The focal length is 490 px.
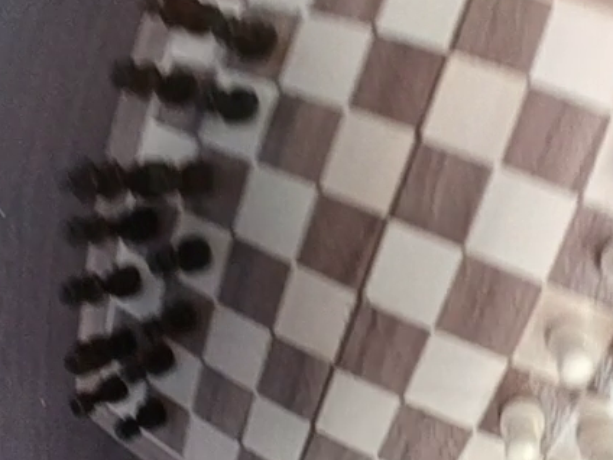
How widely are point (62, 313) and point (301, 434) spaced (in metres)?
0.19

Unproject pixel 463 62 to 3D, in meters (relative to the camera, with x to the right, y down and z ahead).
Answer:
(0.051, -0.056, 0.151)

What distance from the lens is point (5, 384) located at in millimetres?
355

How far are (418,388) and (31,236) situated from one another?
0.28 metres

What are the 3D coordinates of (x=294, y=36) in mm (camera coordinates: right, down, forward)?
(-6, -74, 178)

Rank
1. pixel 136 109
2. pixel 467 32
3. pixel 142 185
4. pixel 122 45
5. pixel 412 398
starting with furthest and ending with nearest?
pixel 122 45
pixel 136 109
pixel 142 185
pixel 412 398
pixel 467 32

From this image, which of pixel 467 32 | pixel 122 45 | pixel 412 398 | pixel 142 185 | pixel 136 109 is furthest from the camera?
pixel 122 45

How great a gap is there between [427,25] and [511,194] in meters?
0.07

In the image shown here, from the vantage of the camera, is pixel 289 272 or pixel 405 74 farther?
pixel 289 272

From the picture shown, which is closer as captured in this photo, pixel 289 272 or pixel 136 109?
pixel 289 272

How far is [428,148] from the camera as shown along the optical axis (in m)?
0.16

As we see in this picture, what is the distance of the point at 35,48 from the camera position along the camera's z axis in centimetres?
29.1

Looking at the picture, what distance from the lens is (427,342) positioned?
0.544ft

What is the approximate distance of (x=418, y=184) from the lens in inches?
6.37

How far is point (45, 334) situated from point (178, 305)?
0.17m

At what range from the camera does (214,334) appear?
207mm

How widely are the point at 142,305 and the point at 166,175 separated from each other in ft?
0.24

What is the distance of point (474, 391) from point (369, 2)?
0.15 meters

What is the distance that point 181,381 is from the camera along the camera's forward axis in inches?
8.67

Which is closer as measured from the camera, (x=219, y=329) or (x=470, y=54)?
(x=470, y=54)

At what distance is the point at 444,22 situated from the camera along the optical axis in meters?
0.15

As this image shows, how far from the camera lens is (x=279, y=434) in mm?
198

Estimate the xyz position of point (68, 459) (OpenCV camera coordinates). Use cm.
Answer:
(-19.1, 17.3, 32.4)
